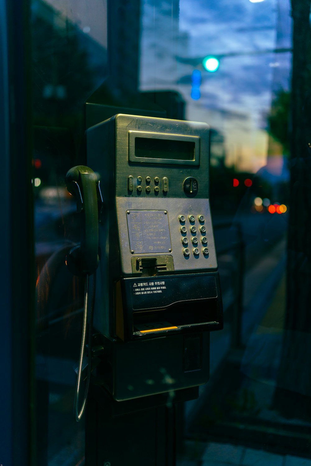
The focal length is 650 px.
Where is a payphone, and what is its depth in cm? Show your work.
Position in the image: (154, 254)
Edge pixels: (149, 119), (156, 391)
Apparent size = √((156 − 149)² + (391 − 119)²) = 272 px
True size ≈ 51.8 cm
Distance = focal length × true size ÷ apparent size = 650 × 51.8 ÷ 272 = 123.8 cm
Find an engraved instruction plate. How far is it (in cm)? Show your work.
Position in the image: (149, 231)
Edge pixels: (134, 210), (162, 252)
Apparent size = √((162 − 134)² + (252 − 210)²) = 50 px
True size ≈ 9.3 cm
Distance = focal length × true size ÷ apparent size = 650 × 9.3 ÷ 50 = 120.9 cm
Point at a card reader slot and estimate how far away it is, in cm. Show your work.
Position in the image: (175, 317)
Edge pixels: (133, 325), (216, 311)
Apparent size = √((216 − 133)² + (325 − 311)²) = 84 px
True size ≈ 16.4 cm
Distance = focal length × true size ÷ apparent size = 650 × 16.4 ÷ 84 = 126.9 cm
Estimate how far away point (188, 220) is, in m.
1.25
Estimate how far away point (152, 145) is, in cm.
124.0
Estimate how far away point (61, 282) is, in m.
1.38
